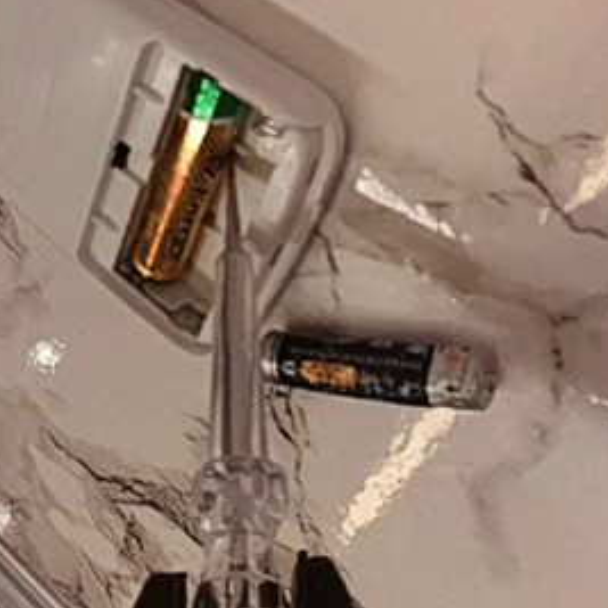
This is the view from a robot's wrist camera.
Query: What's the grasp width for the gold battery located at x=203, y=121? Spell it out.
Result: Twelve millimetres.
